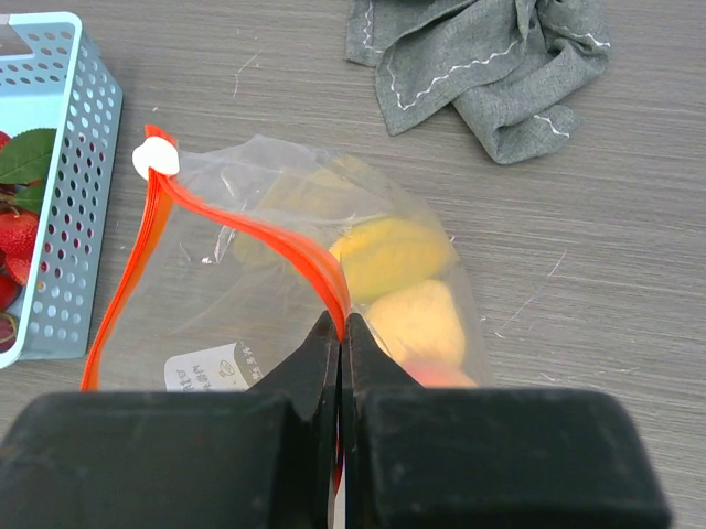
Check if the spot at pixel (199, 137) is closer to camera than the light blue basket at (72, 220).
Nope.
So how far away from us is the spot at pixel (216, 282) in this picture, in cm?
37 cm from the camera.
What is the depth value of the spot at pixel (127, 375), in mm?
The spot at pixel (127, 375) sits about 354 mm away.
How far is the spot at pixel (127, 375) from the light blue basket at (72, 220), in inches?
Around 5 in.
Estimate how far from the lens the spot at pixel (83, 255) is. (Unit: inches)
It's about 14 in away.
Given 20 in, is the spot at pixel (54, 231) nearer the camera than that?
Yep.
